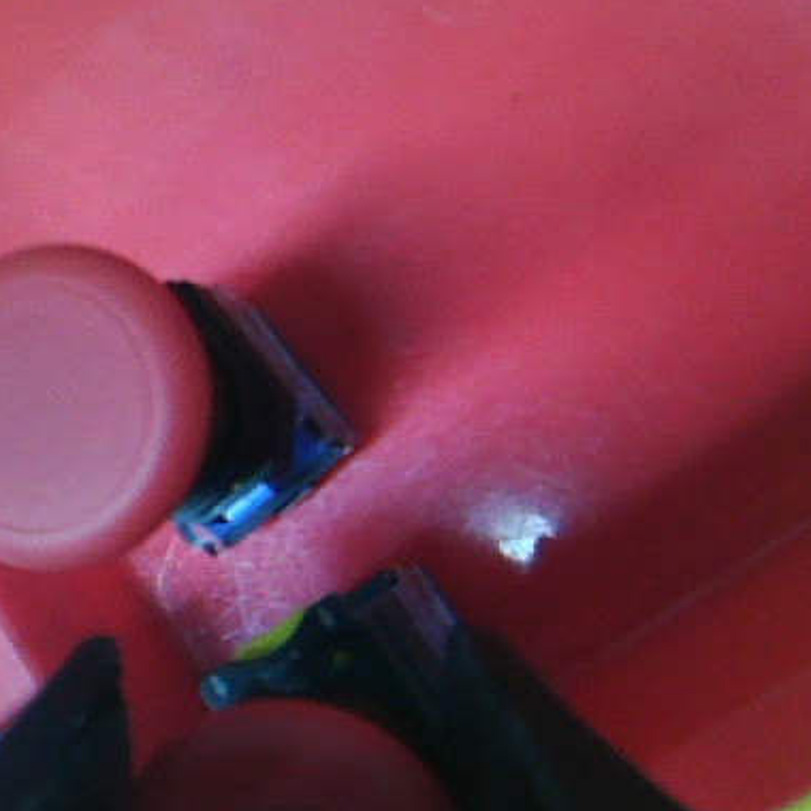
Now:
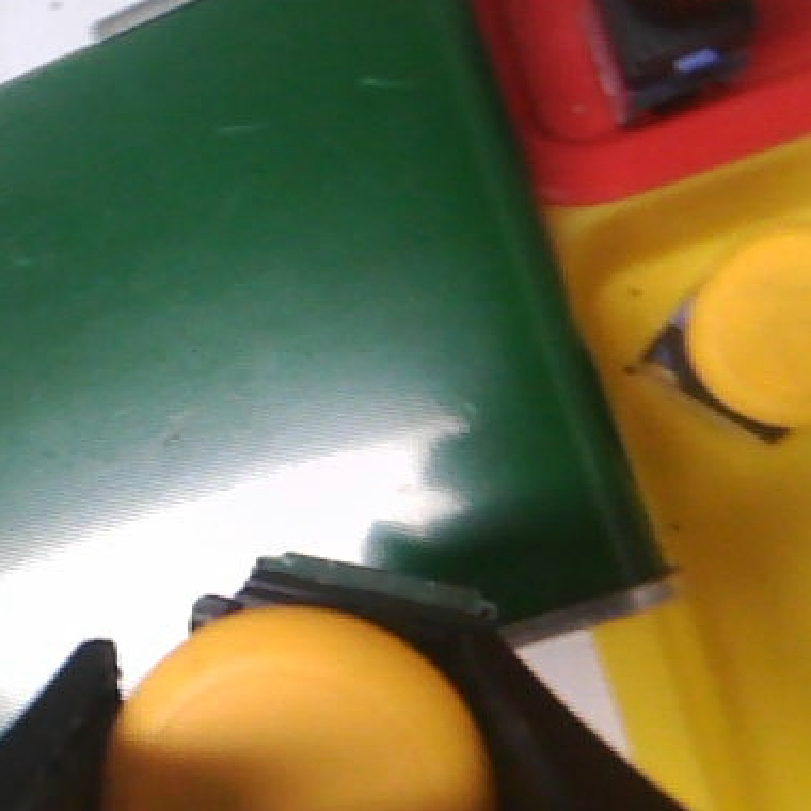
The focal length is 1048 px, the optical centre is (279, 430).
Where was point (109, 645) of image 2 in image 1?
on the gripper
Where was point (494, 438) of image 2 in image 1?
out of view
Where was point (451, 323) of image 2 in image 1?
out of view
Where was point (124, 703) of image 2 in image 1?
on the gripper
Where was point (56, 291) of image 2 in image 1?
out of view
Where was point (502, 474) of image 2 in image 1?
out of view
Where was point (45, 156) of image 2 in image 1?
out of view
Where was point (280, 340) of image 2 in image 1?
out of view
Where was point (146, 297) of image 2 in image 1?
out of view
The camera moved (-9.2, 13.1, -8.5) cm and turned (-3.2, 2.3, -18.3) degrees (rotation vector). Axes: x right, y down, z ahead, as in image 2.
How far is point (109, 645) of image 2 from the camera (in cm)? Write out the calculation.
In image 1: it moves with the camera, so can't triangulate
Estimated depth ≈ 10.8 cm
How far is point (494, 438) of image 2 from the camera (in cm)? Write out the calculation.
In image 1: out of view, so can't triangulate
Estimated depth ≈ 21.1 cm
